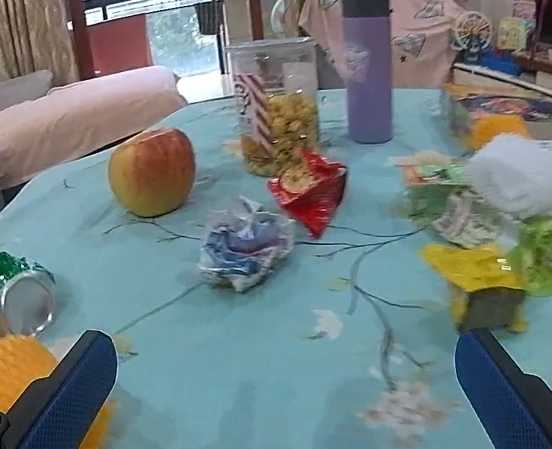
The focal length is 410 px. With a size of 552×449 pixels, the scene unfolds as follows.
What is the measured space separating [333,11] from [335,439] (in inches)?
94.55

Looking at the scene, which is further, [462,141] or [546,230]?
[462,141]

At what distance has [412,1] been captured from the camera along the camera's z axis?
2.040 meters

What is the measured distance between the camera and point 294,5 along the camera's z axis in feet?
7.622

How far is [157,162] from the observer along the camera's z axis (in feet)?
1.154

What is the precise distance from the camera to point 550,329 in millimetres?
208

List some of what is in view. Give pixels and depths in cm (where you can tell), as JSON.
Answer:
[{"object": "red snack bag", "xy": [311, 188], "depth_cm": 34.8}, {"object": "squashed green can", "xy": [11, 295], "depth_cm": 23.8}, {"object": "purple bottle", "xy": [367, 67], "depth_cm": 46.5}, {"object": "orange foam ball", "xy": [4, 374]}, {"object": "clear jar", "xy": [277, 105]}, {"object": "apple", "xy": [152, 172], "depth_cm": 35.1}]

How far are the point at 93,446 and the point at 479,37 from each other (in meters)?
2.252

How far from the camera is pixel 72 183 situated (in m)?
0.472

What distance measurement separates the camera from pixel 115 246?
0.335m

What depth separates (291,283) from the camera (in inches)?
10.87

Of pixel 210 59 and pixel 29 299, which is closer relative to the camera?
pixel 29 299

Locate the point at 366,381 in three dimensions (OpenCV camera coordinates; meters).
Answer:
(0.046, 0.081, 0.202)

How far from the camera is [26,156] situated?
120.1cm

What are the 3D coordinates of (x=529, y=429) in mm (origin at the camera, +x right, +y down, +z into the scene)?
(51, 42, 66)

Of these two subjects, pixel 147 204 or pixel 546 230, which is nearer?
pixel 546 230

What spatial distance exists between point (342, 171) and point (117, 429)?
26.7 centimetres

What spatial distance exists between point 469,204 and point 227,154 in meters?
0.289
